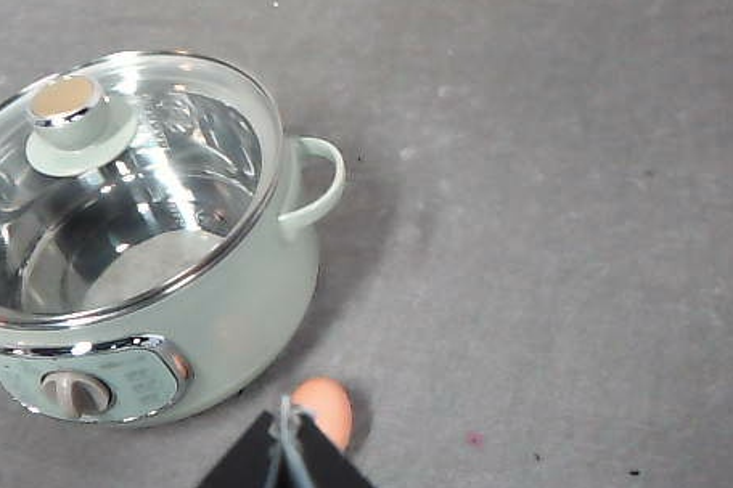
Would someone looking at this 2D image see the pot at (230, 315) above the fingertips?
yes
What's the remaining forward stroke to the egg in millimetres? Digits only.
265
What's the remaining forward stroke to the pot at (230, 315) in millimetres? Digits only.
273
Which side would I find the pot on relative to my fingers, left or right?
left
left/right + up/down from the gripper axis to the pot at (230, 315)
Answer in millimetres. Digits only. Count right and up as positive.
-35, -97
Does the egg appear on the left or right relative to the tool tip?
right
